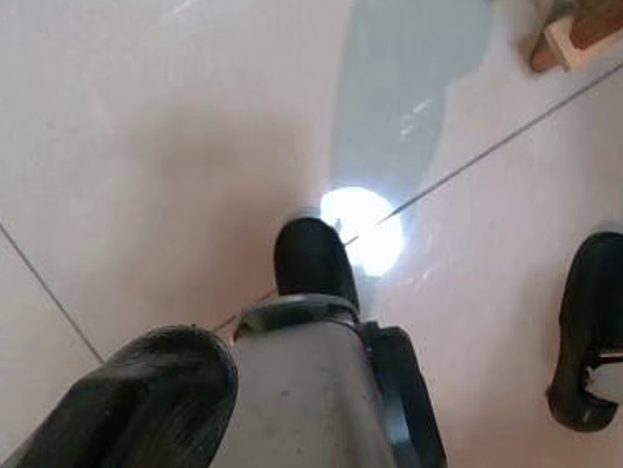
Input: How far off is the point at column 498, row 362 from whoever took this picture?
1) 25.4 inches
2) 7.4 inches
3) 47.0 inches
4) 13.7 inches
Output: 1)
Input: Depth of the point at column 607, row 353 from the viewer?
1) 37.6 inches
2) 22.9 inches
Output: 2)
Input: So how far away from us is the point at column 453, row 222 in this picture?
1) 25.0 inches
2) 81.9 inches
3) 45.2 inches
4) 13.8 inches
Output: 1)
